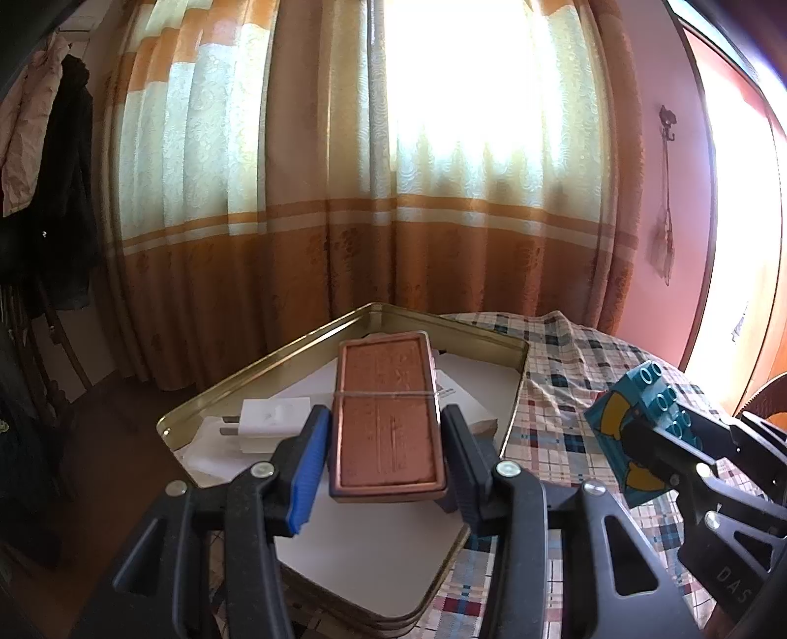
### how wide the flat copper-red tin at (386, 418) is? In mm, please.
40 millimeters.

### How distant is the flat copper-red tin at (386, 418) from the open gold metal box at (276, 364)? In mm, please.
170 millimeters.

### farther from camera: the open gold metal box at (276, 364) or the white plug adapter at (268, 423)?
The open gold metal box.

